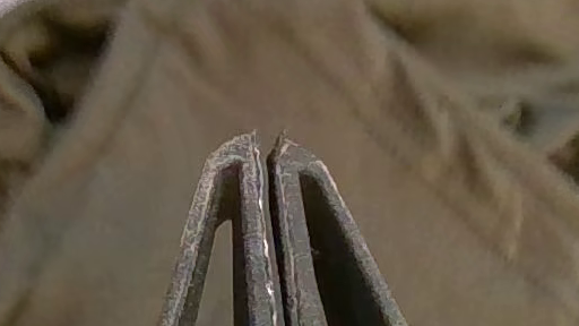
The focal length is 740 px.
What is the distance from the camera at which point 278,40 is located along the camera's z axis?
0.188m

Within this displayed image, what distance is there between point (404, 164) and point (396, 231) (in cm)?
1.8

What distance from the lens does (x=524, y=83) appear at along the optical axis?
0.228 metres

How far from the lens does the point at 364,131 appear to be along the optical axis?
0.660 feet

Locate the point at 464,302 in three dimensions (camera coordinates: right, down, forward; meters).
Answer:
(0.049, 0.040, 0.215)

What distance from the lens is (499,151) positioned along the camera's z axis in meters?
0.213

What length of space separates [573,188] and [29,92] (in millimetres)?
159

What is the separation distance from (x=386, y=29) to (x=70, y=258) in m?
0.104

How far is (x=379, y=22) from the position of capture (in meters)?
0.204

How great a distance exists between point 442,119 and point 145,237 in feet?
0.290

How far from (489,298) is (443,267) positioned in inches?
0.70

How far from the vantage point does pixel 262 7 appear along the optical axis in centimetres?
18.5

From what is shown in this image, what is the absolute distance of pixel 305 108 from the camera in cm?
19.3

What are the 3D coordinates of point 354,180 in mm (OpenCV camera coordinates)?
(17, 5, 201)

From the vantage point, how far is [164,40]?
6.92 inches

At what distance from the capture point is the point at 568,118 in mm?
226

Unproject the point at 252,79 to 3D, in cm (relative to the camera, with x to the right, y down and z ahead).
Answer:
(-1.0, -2.1, 18.7)
